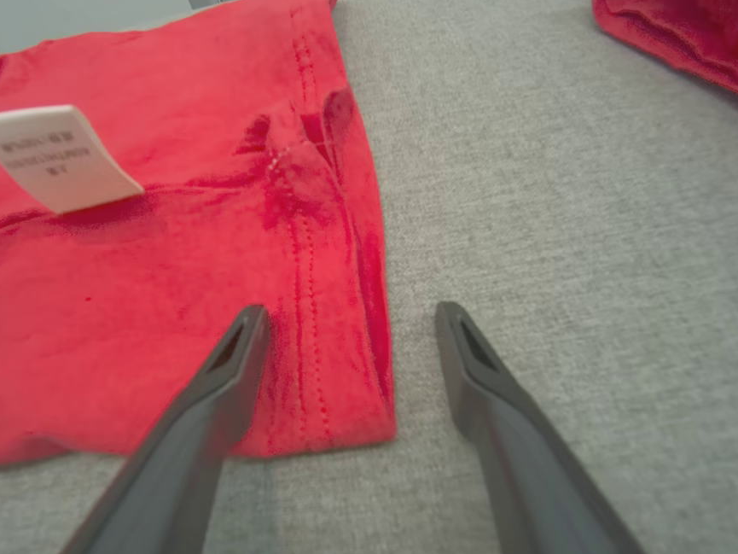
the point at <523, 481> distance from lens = 6.6 cm.
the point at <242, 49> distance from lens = 18.3 cm.
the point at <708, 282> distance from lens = 10.5 cm.
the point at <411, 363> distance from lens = 10.1 cm.
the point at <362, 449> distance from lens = 9.1 cm.
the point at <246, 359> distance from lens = 8.8 cm.
